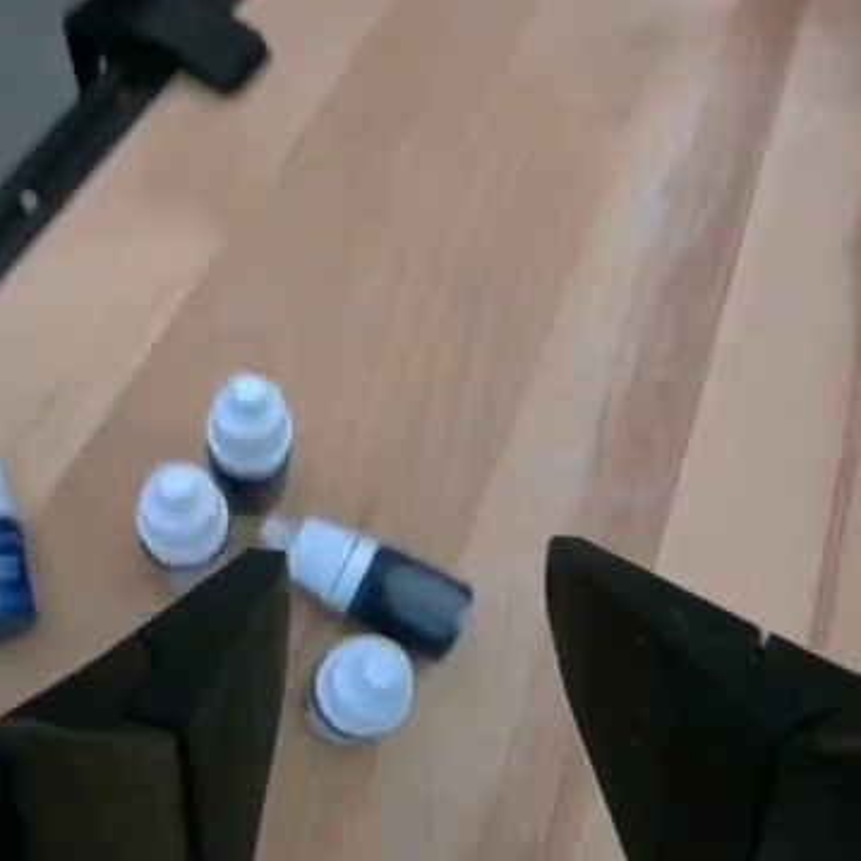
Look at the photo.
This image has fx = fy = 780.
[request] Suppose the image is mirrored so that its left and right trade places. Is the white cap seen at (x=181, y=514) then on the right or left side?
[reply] right
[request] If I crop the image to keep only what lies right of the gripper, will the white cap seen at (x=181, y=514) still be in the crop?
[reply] no
